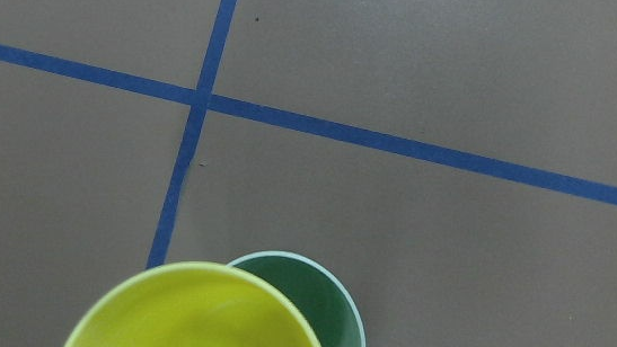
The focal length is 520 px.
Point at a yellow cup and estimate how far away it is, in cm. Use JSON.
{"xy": [191, 317], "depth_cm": 20.4}
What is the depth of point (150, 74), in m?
0.325
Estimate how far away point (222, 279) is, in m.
0.183
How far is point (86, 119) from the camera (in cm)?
32.2
